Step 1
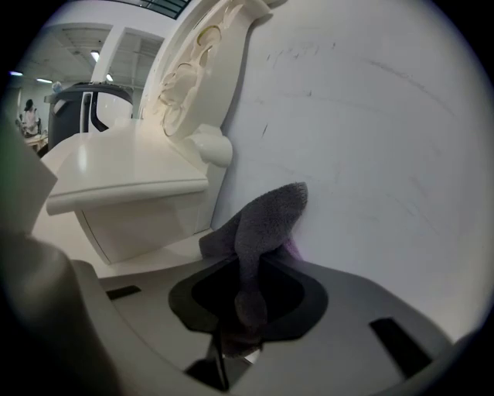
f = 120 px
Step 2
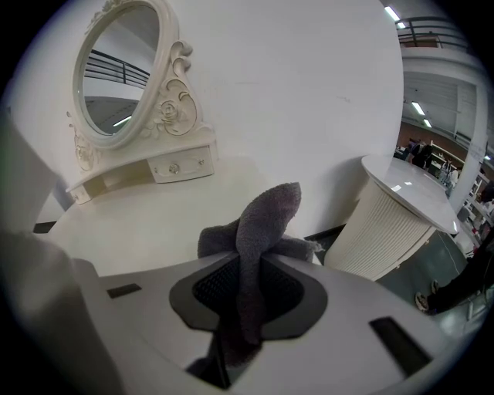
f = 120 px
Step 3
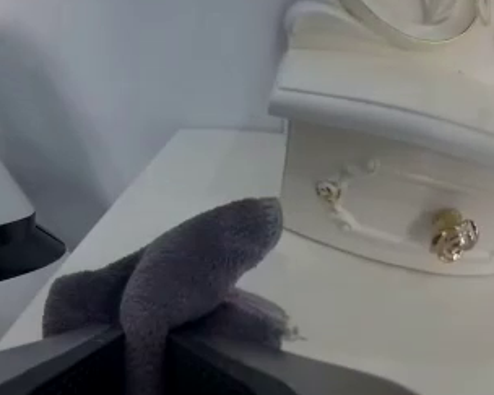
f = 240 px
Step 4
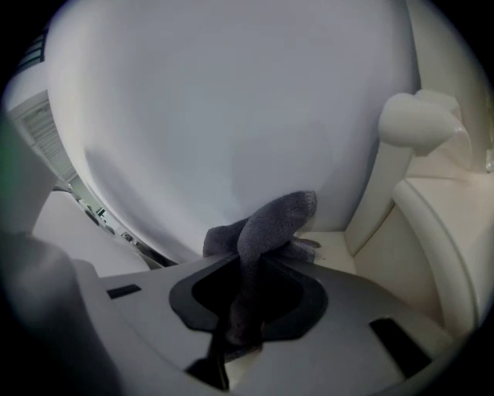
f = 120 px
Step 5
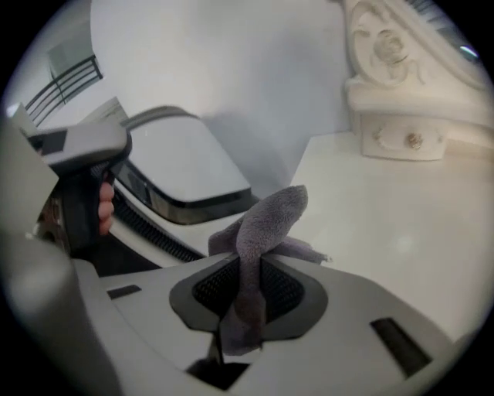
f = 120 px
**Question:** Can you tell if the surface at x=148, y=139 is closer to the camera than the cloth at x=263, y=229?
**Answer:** No

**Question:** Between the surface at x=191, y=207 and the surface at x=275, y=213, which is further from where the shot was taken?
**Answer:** The more distant is the surface at x=191, y=207.

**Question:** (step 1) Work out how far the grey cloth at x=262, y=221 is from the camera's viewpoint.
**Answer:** It's 9.6 centimeters away.

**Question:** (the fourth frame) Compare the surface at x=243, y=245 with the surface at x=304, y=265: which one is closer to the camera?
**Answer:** Pretty sure it's the surface at x=304, y=265.

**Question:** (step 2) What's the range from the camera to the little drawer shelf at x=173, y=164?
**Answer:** Somewhere near 25.8 centimeters.

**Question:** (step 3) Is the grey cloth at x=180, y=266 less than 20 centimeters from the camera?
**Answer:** Yes

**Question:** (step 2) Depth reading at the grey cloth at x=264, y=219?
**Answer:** The grey cloth at x=264, y=219 sits about 10.1 centimeters away.

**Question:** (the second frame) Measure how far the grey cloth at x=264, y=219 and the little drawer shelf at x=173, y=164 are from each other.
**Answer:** Straight line: 27.7 centimeters.

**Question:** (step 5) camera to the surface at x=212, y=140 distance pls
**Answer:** It's about 30.8 centimeters away.

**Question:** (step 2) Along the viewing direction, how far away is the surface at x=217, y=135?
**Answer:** Roughly 36.3 centimeters from the viewpoint.

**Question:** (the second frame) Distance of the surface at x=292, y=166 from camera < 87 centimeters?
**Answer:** Yes

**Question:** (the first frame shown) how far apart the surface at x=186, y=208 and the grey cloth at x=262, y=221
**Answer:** Close to 7.9 centimeters.

